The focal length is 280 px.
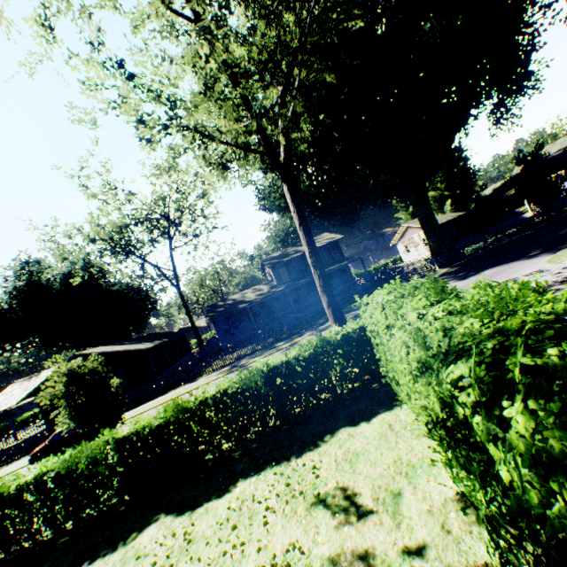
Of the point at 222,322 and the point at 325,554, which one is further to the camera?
the point at 222,322

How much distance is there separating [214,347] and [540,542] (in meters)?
45.5

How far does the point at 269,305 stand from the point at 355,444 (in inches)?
1249

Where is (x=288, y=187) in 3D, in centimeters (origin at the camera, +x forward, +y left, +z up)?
(1362, -23, 462)

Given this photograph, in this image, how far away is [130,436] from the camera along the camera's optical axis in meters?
8.62

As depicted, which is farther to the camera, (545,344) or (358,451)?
(358,451)

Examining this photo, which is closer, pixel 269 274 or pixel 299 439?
pixel 299 439

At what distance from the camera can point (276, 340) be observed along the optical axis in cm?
2641

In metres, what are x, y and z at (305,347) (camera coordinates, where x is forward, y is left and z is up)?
(10.12, -0.77, -2.29)

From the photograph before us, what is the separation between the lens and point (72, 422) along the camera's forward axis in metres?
11.2

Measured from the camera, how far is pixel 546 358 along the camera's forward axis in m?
2.27

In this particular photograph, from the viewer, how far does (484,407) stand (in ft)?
7.95

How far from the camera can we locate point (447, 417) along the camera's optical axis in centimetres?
349

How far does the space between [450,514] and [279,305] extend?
34.3m

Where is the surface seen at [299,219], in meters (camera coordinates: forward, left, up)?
(13.54, -0.78, 3.07)

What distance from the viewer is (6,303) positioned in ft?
146

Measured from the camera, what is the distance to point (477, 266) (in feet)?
74.7

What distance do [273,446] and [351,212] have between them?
83.4ft

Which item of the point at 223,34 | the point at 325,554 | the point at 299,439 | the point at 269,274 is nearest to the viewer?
the point at 325,554

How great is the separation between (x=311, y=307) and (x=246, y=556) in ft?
101

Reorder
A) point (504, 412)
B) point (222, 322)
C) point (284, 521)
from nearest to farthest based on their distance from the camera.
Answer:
point (504, 412) → point (284, 521) → point (222, 322)

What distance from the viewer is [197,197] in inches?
1651

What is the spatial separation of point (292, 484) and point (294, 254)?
110 feet
